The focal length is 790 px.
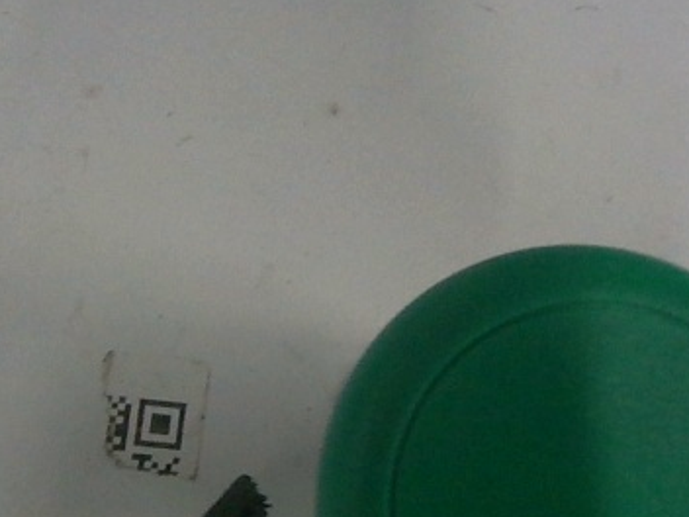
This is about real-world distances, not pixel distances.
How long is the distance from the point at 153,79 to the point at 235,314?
46mm

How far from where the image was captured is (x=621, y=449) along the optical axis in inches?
2.34

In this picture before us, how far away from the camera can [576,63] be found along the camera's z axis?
5.61 inches

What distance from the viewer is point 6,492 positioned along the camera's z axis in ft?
0.413

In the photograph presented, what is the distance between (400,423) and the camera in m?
0.060

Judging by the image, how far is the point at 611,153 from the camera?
138 millimetres

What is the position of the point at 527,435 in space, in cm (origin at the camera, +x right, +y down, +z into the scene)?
(1.4, 1.4, 6.0)

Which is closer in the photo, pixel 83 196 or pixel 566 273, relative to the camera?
pixel 566 273

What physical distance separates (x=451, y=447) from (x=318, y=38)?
10.1 cm

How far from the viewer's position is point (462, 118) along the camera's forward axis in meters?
0.140

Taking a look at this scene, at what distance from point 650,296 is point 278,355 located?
7.8cm

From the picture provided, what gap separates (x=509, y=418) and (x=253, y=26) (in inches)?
4.12

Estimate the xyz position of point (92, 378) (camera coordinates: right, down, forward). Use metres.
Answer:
(-0.042, 0.020, 0.130)

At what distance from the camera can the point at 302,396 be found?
0.128m

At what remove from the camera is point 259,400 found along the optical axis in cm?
12.8

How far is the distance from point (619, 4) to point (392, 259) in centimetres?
6.4

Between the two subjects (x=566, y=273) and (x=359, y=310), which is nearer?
(x=566, y=273)

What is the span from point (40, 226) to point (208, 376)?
0.040 meters

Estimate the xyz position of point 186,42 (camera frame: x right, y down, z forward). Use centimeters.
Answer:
(-2.8, -3.9, 14.4)

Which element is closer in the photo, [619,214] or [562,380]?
[562,380]

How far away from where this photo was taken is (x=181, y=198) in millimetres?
137
